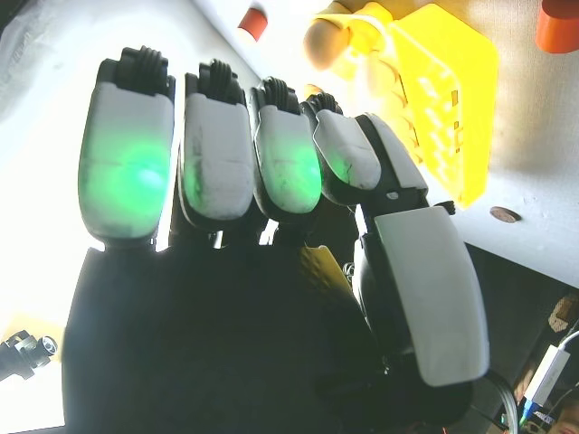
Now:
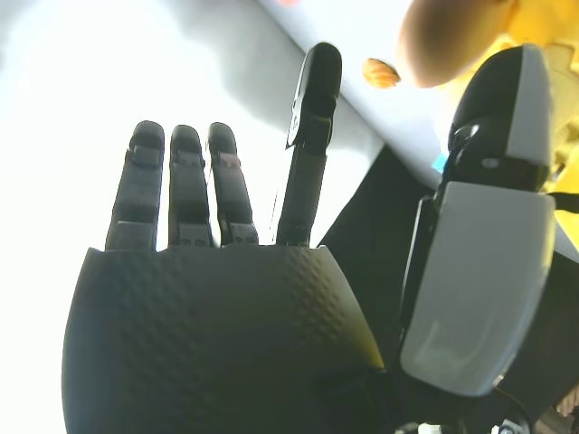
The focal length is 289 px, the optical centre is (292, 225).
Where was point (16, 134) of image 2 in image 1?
[79, 106]
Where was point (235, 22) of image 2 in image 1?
[228, 60]
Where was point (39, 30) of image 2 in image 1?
[108, 46]
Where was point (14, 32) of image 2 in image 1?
[92, 45]
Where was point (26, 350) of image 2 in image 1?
[43, 274]
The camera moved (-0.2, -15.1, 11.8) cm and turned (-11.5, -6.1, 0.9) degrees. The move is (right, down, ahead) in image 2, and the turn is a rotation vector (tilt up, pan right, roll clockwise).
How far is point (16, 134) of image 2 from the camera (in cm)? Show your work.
Same point in image 1: (79, 106)
Lens distortion: too large to triangulate
Depth ≈ 25.1 cm
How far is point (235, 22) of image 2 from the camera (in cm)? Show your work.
Same point in image 1: (228, 60)
Lens distortion: too large to triangulate
Depth ≈ 31.7 cm
